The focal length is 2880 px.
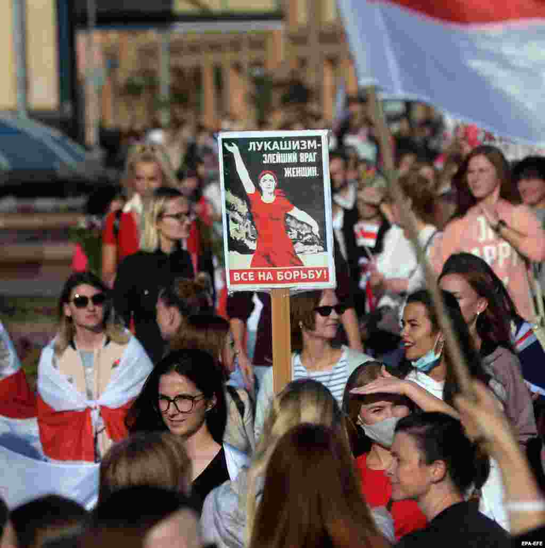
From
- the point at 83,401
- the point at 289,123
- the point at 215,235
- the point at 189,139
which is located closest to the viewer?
the point at 83,401

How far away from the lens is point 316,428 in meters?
8.33

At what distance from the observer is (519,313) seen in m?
15.3

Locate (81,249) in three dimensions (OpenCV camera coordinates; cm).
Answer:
(-143, -18, 2148)

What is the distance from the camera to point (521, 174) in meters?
19.2

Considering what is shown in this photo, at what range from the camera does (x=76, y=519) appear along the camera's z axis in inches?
292

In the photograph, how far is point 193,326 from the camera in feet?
43.7

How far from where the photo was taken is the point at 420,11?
11.9m

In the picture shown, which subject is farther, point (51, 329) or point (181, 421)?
point (51, 329)

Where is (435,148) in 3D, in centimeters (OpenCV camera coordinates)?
(308, -237, 5441)

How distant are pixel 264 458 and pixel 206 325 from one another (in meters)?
4.25

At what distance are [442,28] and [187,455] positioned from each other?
13.4 feet

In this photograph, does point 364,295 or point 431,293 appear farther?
point 364,295

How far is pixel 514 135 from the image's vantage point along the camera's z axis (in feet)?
40.1

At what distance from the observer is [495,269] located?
16.1m

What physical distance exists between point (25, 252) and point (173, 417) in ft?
90.4

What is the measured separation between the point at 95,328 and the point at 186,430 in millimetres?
3530

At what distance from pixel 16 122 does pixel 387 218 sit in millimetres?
36246

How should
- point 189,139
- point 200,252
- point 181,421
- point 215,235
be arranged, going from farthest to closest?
point 189,139
point 215,235
point 200,252
point 181,421

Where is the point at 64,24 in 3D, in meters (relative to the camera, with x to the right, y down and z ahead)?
(-4.36, -5.23, 60.53)

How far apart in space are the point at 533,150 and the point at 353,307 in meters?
6.39

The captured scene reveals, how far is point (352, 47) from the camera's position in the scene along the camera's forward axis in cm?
1070

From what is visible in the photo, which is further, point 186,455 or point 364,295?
point 364,295
